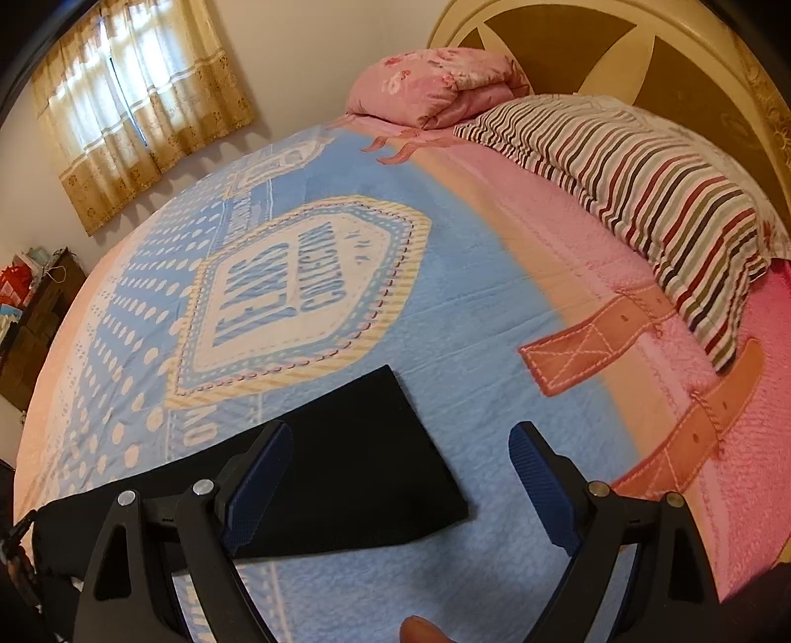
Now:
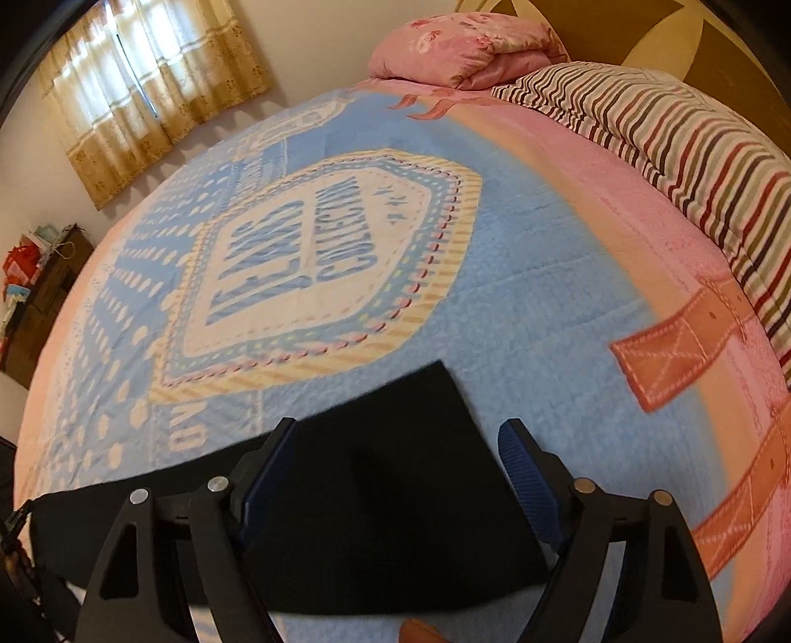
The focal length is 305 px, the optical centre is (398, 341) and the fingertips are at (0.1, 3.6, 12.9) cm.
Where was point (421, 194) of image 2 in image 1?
[383, 237]
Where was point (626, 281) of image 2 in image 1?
[541, 299]
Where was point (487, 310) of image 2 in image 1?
[425, 328]
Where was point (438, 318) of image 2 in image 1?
[389, 336]
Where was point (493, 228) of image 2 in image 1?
[435, 265]
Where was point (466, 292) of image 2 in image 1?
[411, 316]
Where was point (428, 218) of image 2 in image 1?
[386, 258]
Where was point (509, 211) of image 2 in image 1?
[450, 250]
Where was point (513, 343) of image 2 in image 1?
[443, 351]
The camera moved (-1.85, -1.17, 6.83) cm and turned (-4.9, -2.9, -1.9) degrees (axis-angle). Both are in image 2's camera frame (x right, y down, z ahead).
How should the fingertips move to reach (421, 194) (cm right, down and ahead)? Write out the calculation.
Same point in image 1: (383, 237)
Lens distortion: too large to triangulate
Depth ≈ 25.7 cm
Right of the camera ≈ 2.1 cm
Down from the camera ≈ -13.6 cm
From the fingertips = (right, down, depth) - fingertips = (2.1, -13.6, 25.7) - (0.1, 3.6, 12.9) = (2.0, -17.2, 12.8) cm
Is that point where the fingertips would close? no
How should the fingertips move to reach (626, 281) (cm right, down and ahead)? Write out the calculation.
Same point in image 1: (541, 299)
Lens distortion: too large to triangulate
Depth ≈ 16.0 cm
Right of the camera ≈ 15.3 cm
Down from the camera ≈ -4.0 cm
From the fingertips = (right, down, depth) - fingertips = (15.3, -4.0, 16.0) - (0.1, 3.6, 12.9) = (15.2, -7.6, 3.1) cm
Is that point where the fingertips would close? no
